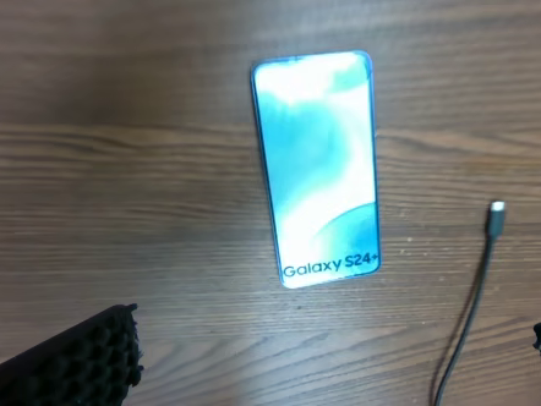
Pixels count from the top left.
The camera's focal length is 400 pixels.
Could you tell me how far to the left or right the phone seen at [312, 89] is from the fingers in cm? Left 1.0 cm.
